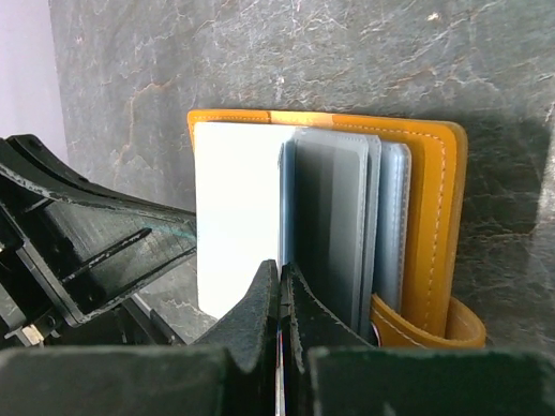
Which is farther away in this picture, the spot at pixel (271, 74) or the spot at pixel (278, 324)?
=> the spot at pixel (271, 74)
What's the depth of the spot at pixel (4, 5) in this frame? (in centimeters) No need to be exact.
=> 53cm
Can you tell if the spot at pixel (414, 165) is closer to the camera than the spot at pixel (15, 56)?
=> yes
